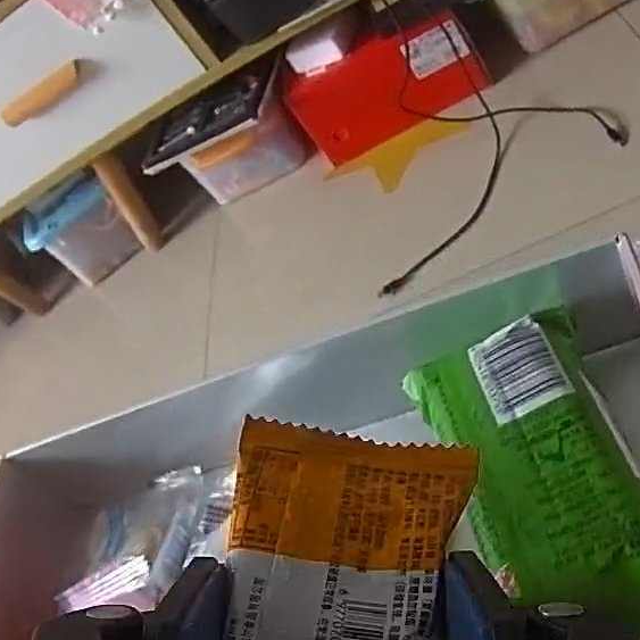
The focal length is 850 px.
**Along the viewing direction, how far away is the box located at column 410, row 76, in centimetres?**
95.4 centimetres

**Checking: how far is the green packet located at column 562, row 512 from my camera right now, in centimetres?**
19.3 centimetres

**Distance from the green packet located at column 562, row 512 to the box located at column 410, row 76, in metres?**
0.850 metres

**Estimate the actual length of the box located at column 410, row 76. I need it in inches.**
8.9 inches

